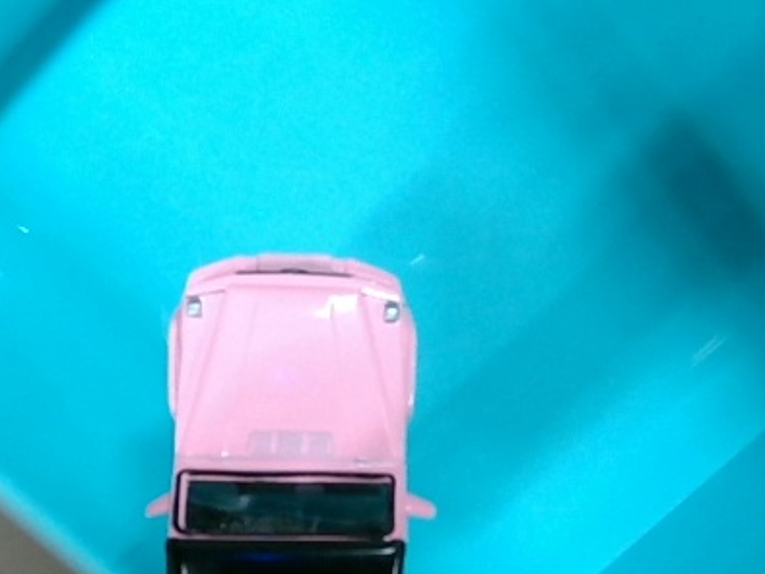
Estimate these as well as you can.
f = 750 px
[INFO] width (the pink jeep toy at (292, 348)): 49 millimeters
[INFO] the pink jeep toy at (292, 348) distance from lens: 151 millimeters
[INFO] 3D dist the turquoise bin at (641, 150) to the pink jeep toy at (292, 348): 185 millimeters
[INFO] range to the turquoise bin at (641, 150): 270 millimeters
